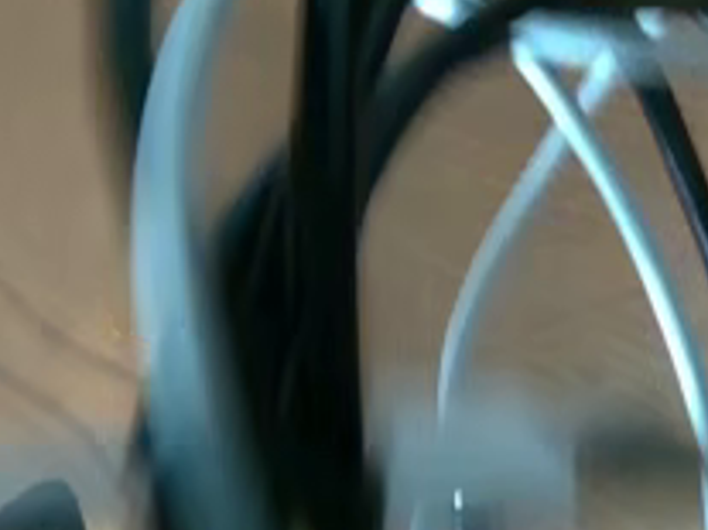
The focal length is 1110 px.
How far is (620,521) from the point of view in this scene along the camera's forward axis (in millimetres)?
283

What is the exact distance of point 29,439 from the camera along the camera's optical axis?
651mm

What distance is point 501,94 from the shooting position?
0.302 m

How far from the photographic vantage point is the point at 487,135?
30.7 cm

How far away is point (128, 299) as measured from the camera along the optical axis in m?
0.516

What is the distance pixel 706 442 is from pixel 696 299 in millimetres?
34

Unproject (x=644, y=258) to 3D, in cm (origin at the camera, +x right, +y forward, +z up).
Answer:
(7.1, 26.7, 0.2)

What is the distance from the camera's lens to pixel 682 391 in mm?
262

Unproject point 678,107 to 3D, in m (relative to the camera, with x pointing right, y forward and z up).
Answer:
(0.076, 0.253, 0.037)

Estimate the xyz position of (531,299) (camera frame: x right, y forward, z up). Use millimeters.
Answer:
(49, 300, -9)

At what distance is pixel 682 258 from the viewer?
0.257 meters

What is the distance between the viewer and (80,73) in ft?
1.776

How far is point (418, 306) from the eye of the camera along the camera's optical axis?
0.341 meters
